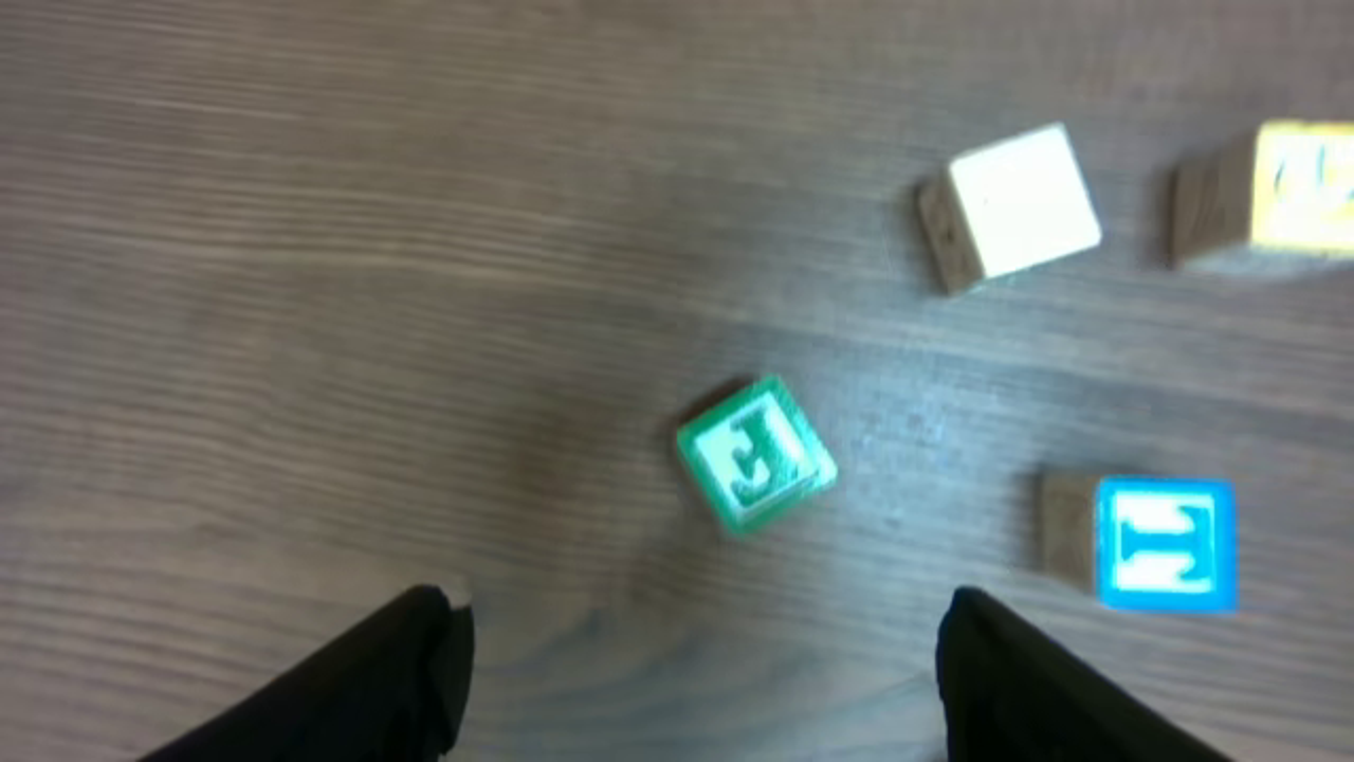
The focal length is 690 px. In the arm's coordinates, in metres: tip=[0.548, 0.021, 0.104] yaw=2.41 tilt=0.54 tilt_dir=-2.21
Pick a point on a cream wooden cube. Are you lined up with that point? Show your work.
Cream wooden cube: at (1008, 212)
Going straight down, the gripper lands at: (695, 529)
Gap right in the image ≈ 0.077 m
Gap up in the image ≈ 0.082 m
Image right, in the arm's axes = (cos(yaw), sin(yaw)) = (cos(2.41), sin(2.41)) = (-0.744, 0.668)
Image up, in the arm's axes = (-sin(yaw), cos(yaw)) = (-0.668, -0.744)
Move = gap right * image right + gap up * image up = 0.077 * (-0.744, 0.668) + 0.082 * (-0.668, -0.744) = (-0.112, -0.010) m
Target = tip + move = (0.548, 0.021) + (-0.112, -0.010) = (0.436, 0.011) m
Distance to move = sqrt((-0.112)^2 + (-0.010)^2) = 0.112 m
Lined up (within 0.02 m)? 0.112 >= 0.02, so no
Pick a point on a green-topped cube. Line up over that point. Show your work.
Green-topped cube: at (758, 462)
Going straight down, the gripper lands at: (695, 529)
Gap right in the image ≈ 0.017 m
Gap up in the image ≈ 0.020 m
Image right, in the arm's axes = (cos(yaw), sin(yaw)) = (cos(2.41), sin(2.41)) = (-0.744, 0.668)
Image up, in the arm's axes = (-sin(yaw), cos(yaw)) = (-0.668, -0.744)
Move = gap right * image right + gap up * image up = 0.017 * (-0.744, 0.668) + 0.020 * (-0.668, -0.744) = (-0.026, -0.004) m
Target = tip + move = (0.548, 0.021) + (-0.026, -0.004) = (0.522, 0.017) m
Distance to move = sqrt((-0.026)^2 + (-0.004)^2) = 0.026 m
Lined up before the move (within 0.02 m)? 0.026 >= 0.02, so no
